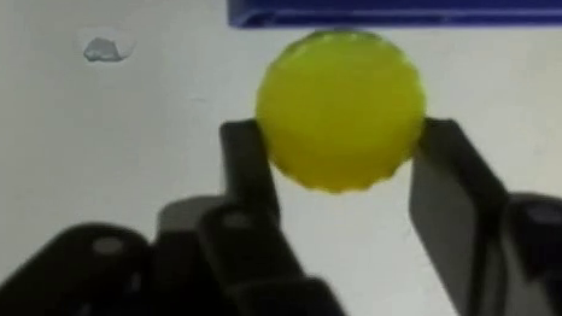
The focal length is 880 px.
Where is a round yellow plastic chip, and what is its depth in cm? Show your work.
Position in the image: (338, 98)
Edge pixels: (256, 111), (425, 111)
Apparent size = 425 - 256 = 169 px
Actual size ≈ 3.1 cm
Distance = focal length * actual size / apparent size = 880 * 3.1 / 169 = 16.1 cm
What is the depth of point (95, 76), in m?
0.306
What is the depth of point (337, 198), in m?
0.330
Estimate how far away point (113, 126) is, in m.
0.306
